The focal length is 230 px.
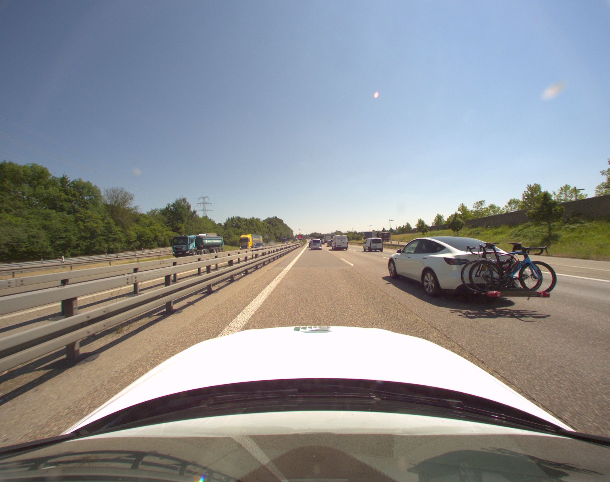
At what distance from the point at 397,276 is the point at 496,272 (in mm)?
3770

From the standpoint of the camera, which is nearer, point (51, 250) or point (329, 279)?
point (329, 279)

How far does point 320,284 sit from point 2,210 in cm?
4981

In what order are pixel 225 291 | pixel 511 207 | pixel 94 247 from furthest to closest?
1. pixel 511 207
2. pixel 94 247
3. pixel 225 291

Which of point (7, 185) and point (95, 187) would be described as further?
point (95, 187)

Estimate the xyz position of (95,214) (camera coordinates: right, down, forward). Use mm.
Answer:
(-39218, -4566, 41844)

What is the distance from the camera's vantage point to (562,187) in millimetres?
53962

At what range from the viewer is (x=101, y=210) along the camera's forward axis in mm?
46229

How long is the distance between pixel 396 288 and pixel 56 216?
51.7 m

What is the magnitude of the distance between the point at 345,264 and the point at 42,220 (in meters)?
46.4

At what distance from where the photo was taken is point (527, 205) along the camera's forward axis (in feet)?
113

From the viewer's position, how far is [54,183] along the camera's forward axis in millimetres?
38421

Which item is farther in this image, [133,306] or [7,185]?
[7,185]

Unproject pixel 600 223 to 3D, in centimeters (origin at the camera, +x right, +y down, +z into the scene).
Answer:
(2802, -150, 2195)

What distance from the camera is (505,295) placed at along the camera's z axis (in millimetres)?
4119

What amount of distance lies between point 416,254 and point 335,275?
3.81m

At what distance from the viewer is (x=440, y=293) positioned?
5557mm

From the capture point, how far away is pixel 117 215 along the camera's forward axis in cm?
5150

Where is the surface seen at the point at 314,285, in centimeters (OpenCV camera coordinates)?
(17, 156, 792)

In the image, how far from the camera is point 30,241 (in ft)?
99.0

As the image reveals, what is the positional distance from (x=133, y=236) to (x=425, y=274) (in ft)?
199

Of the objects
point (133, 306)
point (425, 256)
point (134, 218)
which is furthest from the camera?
point (134, 218)

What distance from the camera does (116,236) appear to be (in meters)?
46.5
